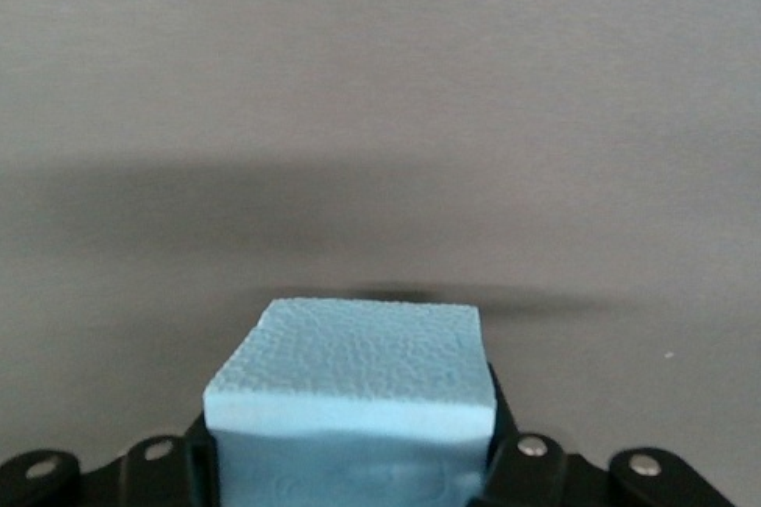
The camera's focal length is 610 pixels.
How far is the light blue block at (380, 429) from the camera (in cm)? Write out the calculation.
Real size ≈ 5.7 cm
Edges: (211, 429), (491, 429)
Size in the image = 491 - 211 = 280 px
Distance = focal length × real size / size in the image = 610 × 5.7 / 280 = 12.4 cm
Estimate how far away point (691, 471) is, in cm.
10.5
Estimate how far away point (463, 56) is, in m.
0.187
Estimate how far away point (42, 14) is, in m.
0.187
